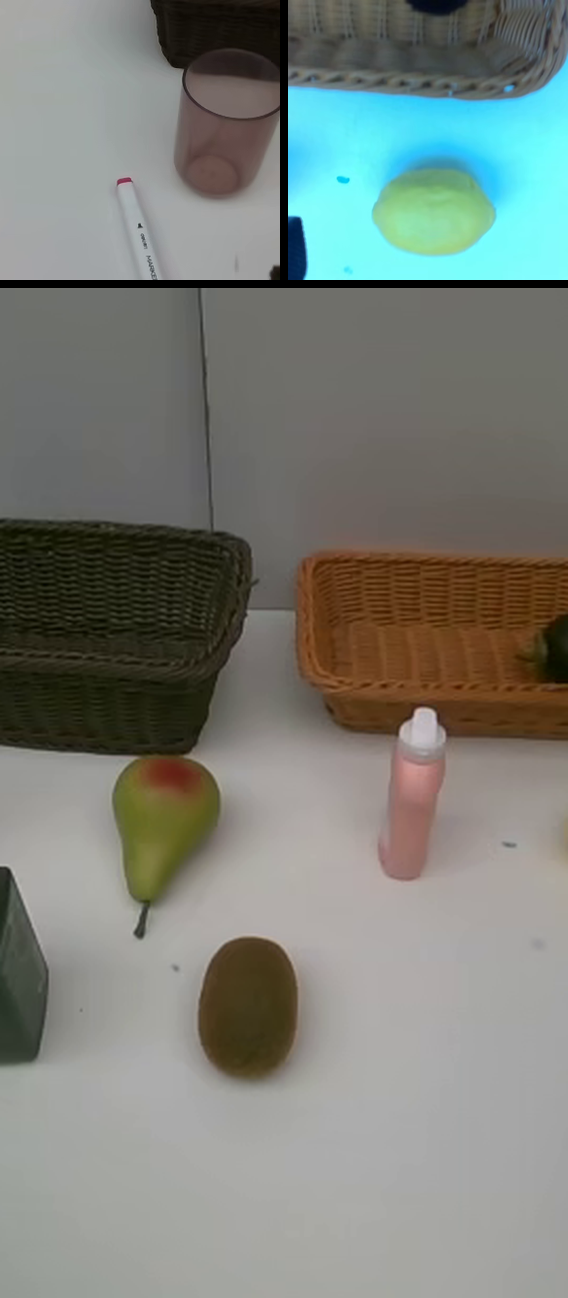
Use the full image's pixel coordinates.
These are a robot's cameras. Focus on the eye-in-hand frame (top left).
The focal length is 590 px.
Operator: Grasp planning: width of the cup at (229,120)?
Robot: about 6 centimetres
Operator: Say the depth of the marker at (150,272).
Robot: about 36 centimetres
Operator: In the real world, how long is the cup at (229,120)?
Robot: about 10 centimetres
